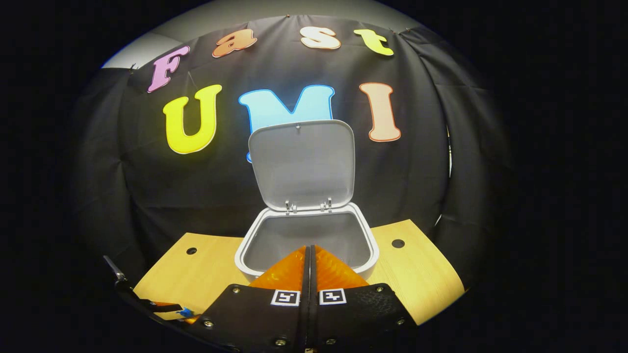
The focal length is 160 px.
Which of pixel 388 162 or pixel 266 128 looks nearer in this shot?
pixel 266 128

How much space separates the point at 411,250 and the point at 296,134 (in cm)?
57.8

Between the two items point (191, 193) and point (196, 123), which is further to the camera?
point (191, 193)

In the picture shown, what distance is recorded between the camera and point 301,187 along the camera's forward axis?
0.30 metres

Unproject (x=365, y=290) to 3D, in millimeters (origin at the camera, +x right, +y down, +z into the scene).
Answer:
(30, 68, 62)

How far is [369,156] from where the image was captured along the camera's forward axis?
58.3cm

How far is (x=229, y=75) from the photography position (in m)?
0.41

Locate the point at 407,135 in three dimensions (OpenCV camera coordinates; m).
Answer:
(0.424, -0.226, 0.566)

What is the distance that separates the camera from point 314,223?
1.084 feet

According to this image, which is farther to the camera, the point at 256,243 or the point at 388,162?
the point at 388,162

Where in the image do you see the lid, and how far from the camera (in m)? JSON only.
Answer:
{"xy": [301, 164], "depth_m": 0.280}

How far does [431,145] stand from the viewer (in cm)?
56.5

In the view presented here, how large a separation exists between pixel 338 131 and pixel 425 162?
0.60 m

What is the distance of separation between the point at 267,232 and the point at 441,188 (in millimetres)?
846

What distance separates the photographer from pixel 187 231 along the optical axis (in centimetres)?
56.0

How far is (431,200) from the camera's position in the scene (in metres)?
0.64

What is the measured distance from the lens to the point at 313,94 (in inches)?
18.86

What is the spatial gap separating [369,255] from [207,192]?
0.60 meters
